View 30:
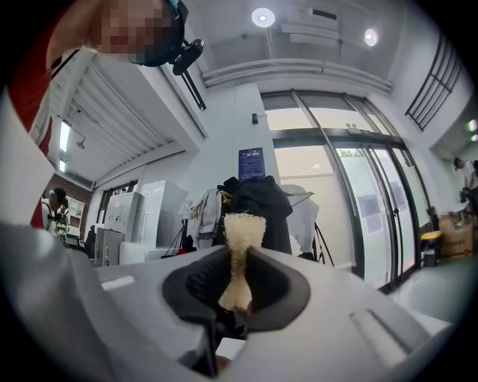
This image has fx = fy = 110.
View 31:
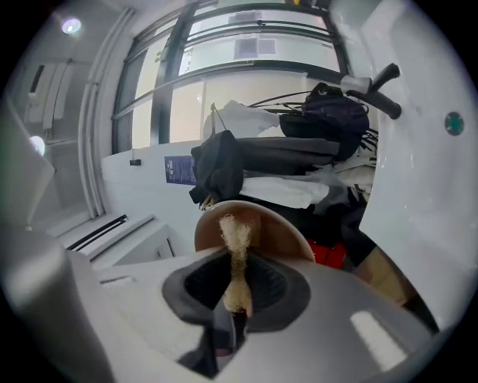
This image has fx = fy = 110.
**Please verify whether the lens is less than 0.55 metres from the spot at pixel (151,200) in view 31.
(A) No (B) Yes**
(A) No

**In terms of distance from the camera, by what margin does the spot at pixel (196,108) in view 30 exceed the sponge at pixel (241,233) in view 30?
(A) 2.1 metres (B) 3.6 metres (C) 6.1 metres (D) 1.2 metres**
(D) 1.2 metres

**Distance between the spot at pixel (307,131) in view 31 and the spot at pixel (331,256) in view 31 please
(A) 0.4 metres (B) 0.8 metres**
(B) 0.8 metres

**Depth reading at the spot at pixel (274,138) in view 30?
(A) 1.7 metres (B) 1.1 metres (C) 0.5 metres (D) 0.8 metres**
(A) 1.7 metres

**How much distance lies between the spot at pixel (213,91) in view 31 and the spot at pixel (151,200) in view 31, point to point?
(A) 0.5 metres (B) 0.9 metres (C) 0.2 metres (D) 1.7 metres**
(D) 1.7 metres

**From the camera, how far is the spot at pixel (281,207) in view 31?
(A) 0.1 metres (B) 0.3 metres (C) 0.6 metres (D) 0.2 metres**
(C) 0.6 metres

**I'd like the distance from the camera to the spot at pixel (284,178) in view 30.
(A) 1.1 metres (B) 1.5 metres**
(B) 1.5 metres

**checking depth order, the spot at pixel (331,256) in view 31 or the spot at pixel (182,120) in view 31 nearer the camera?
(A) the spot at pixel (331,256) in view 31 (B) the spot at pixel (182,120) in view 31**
(A) the spot at pixel (331,256) in view 31

